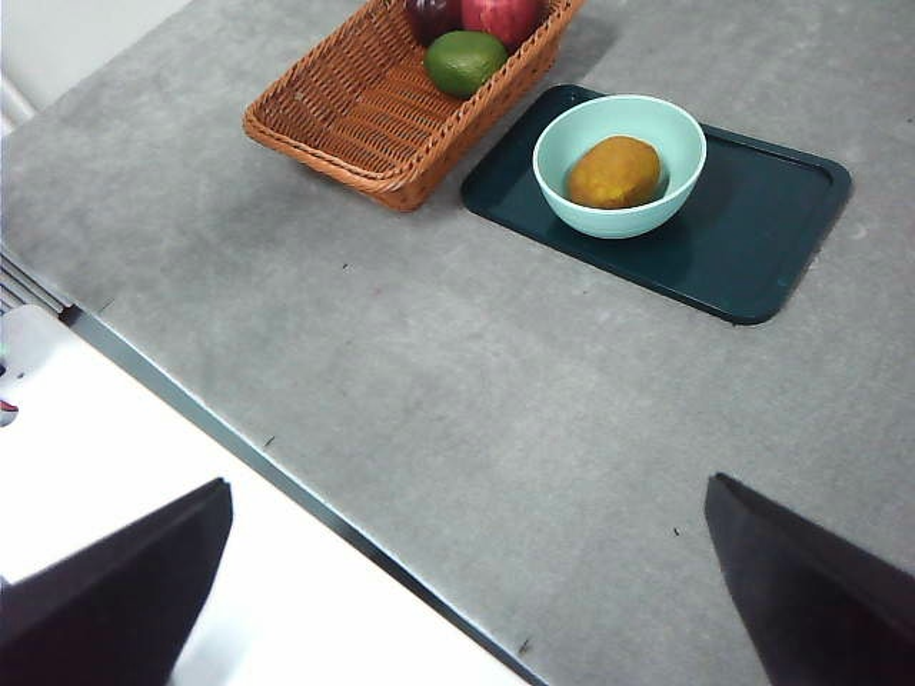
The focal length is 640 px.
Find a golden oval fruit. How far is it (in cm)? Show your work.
Location: (612, 172)
Opposite edges: (569, 172), (661, 172)
Size in pixels = 661 - 569 = 92 px
True size ≈ 6.5 cm
Distance from the camera = focal length × true size / size in pixels = 640 × 6.5 / 92 = 45.2 cm
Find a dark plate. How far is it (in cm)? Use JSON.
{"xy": [764, 243], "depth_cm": 46.0}
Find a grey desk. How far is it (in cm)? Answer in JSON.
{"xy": [472, 429], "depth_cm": 42.6}
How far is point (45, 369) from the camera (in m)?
0.520
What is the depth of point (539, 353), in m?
0.449
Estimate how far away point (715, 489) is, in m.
0.119
